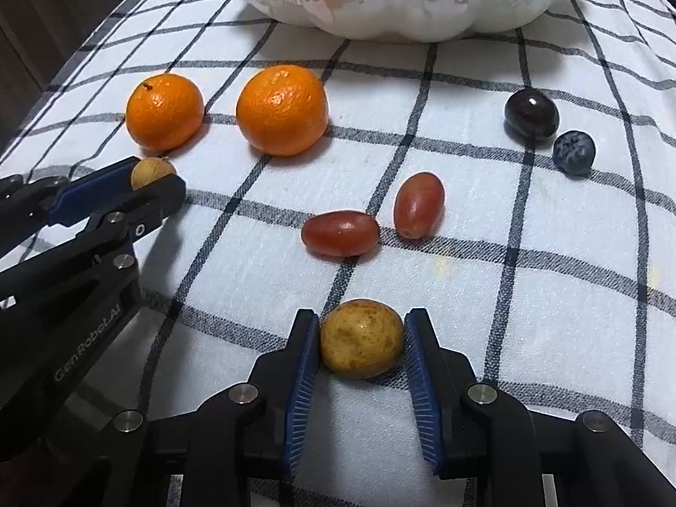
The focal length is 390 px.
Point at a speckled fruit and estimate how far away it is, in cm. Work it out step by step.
Location: (362, 338)
Edge pixels: (361, 298), (361, 379)
Apparent size = 379 − 298 = 81 px
Real size ≈ 2.5 cm
Depth = focal length × real size ÷ apparent size = 390 × 2.5 ÷ 81 = 12.0 cm
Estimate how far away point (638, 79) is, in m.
0.197
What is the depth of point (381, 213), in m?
0.165
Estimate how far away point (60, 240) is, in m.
0.172
